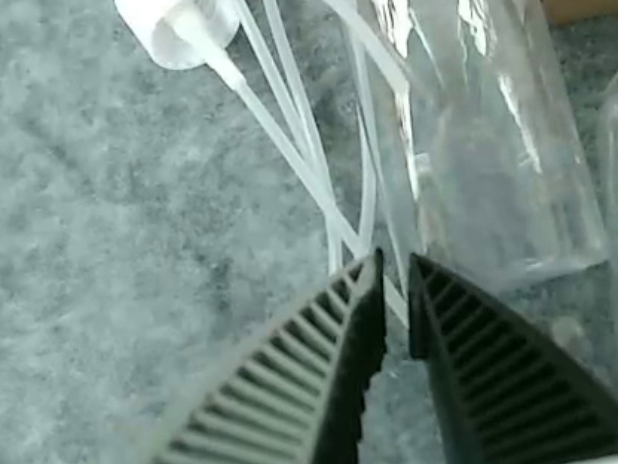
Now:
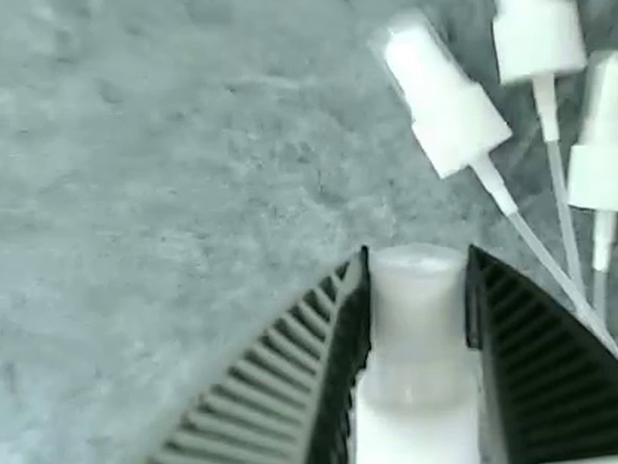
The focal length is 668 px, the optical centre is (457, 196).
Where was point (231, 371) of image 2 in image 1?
on the gripper
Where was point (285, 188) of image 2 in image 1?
out of view
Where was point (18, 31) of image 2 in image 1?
out of view
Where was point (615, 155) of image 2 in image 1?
out of view
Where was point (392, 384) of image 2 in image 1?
out of view
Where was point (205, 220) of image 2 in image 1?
out of view
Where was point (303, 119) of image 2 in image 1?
out of view
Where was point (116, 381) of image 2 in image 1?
out of view
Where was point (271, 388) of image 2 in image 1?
on the gripper
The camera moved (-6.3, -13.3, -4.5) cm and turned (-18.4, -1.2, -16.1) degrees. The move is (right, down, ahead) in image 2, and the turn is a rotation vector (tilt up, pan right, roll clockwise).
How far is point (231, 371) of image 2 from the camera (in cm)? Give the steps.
Same point in image 1: it moves with the camera, so can't triangulate
Estimated depth ≈ 10.0 cm
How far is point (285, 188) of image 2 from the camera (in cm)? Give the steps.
Same point in image 1: out of view, so can't triangulate
Estimated depth ≈ 20.6 cm
